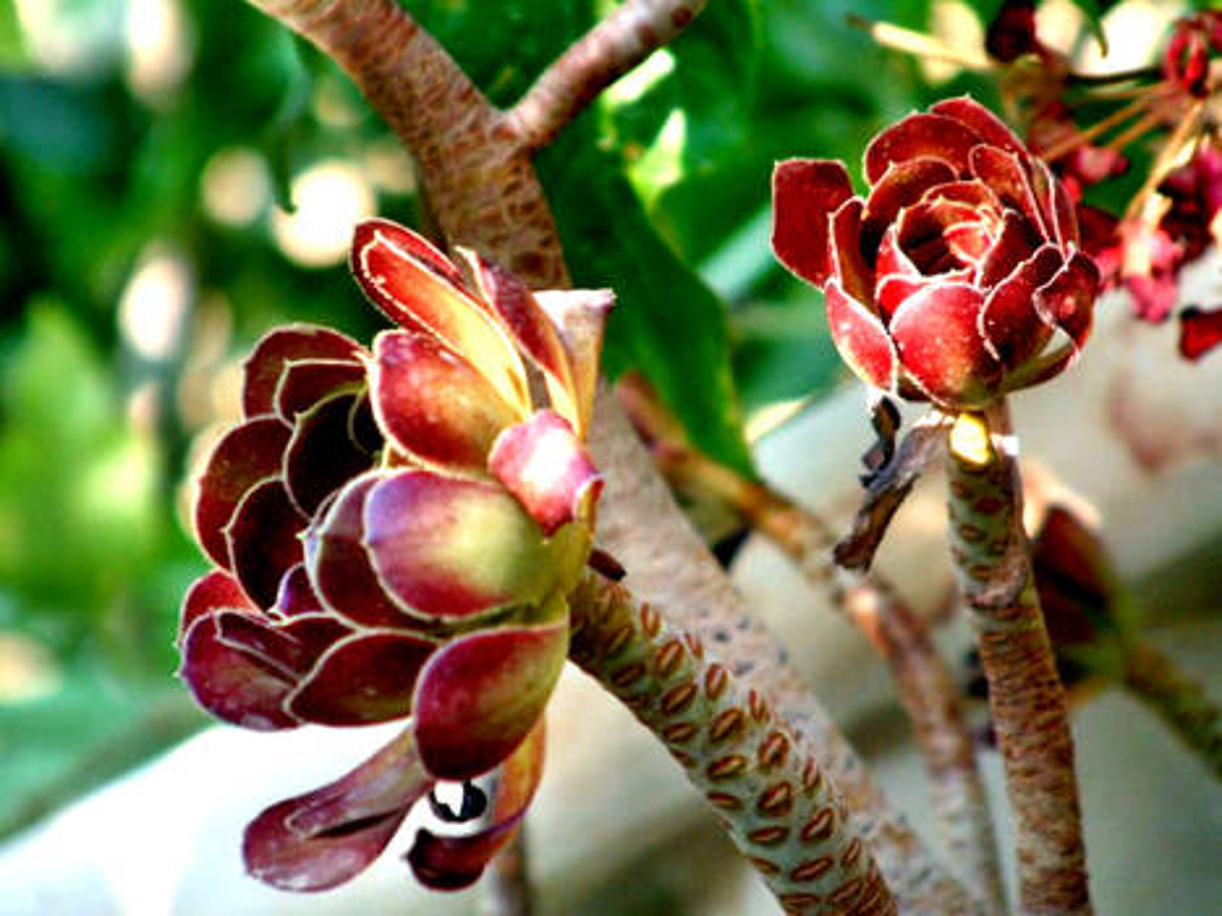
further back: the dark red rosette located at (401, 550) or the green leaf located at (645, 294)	the green leaf
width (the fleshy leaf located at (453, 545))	21 millimeters
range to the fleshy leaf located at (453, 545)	391 millimeters
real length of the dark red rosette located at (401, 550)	102 millimeters
